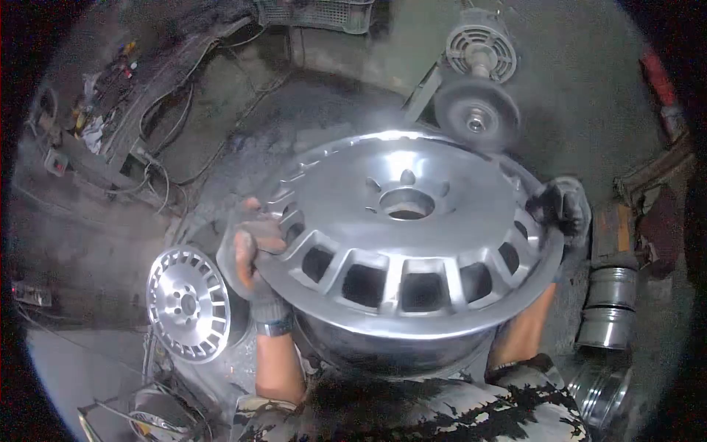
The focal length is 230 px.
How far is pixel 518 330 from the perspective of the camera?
0.28m

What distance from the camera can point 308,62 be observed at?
116.5cm

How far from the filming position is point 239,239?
0.679 ft

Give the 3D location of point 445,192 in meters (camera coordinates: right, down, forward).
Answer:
(0.155, -0.063, 0.366)

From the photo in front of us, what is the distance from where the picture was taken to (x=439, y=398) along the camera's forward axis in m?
0.20

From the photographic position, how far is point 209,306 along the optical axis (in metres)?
0.67

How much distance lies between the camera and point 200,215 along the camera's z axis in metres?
1.02

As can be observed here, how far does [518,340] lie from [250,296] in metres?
0.40

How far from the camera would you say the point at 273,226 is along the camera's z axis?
270 mm

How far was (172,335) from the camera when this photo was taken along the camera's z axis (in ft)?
2.05

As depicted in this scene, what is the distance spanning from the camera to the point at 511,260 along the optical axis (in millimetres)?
226

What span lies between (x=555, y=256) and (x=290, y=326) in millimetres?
363

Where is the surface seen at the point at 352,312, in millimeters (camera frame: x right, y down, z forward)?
(-2, 70, 184)

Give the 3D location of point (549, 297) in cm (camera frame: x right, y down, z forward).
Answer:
(29.6, 10.4, 24.0)
